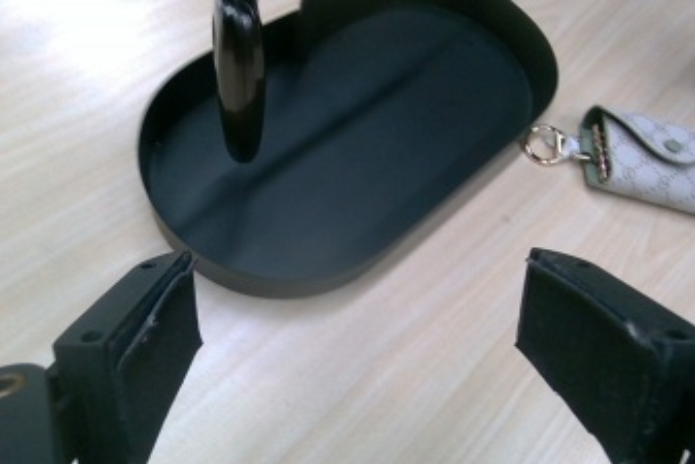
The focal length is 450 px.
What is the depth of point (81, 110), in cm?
26.2
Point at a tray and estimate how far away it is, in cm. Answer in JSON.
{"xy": [343, 133], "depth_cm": 28.2}
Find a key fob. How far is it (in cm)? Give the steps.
Pixel: (240, 79)
Edges: (216, 82), (264, 79)
Span in the image = sqrt((264 - 216)^2 + (82 - 79)^2) = 48 px
Real span ≈ 1.9 cm
Distance from the camera = focal length * real span / span in the image = 450 * 1.9 / 48 = 17.8 cm
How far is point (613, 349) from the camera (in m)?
0.071
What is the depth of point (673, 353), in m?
0.062
